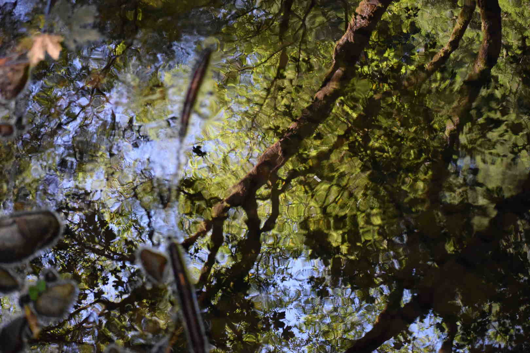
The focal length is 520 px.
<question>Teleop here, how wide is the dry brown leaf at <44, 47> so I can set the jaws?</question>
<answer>Around 70 mm</answer>
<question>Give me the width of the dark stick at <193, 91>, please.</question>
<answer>Around 18 mm</answer>
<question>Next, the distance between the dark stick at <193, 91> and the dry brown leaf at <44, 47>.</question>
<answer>Around 276 mm</answer>
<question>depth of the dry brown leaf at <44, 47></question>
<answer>Around 930 mm</answer>
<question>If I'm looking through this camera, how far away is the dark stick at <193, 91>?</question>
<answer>Around 932 mm</answer>
